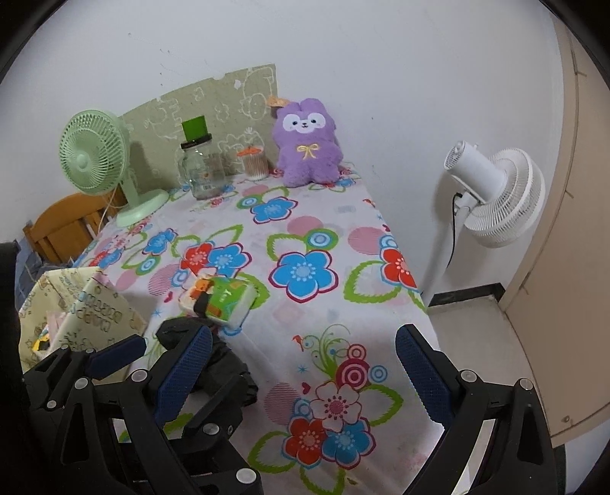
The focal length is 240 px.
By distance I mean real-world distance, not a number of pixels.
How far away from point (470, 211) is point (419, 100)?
322 mm

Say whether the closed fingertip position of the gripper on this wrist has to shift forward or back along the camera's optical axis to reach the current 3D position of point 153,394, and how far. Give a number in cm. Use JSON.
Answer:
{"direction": "back", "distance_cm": 7.1}

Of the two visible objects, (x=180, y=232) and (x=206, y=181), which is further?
(x=206, y=181)

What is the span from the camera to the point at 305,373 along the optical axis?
0.184 meters

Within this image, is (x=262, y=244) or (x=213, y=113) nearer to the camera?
(x=262, y=244)

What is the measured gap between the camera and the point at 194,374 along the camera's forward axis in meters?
0.086

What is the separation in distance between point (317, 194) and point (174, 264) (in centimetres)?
28.3

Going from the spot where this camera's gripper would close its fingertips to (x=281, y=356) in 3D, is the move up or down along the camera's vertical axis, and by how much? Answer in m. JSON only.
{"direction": "down", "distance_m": 0.050}

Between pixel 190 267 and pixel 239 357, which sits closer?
pixel 239 357

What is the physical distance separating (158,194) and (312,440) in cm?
64.8

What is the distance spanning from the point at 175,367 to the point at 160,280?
0.275m

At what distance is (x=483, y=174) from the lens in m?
0.400

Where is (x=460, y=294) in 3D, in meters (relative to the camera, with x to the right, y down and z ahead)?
(0.793, 0.169, 0.985)

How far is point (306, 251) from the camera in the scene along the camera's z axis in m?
0.307

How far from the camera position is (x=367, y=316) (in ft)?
0.724

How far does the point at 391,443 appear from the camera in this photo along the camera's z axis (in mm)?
127

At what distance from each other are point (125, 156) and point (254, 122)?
0.324 m

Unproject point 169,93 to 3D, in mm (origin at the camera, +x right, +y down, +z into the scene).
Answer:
(-350, -441, 425)

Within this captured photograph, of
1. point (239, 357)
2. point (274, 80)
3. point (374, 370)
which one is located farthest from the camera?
point (274, 80)

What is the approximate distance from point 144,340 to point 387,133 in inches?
25.62

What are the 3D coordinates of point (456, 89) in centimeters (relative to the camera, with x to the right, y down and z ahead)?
(42.5, -47.6, 41.1)

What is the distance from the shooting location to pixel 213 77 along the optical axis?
0.416 metres

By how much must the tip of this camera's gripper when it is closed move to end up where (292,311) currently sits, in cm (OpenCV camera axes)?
(-1.2, 1.5, 10.7)

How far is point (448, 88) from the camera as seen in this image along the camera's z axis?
416 millimetres

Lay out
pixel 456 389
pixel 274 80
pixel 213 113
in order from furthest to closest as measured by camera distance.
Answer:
pixel 213 113, pixel 274 80, pixel 456 389

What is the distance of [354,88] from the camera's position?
451mm

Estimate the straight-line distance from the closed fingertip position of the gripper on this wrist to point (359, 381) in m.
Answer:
0.089
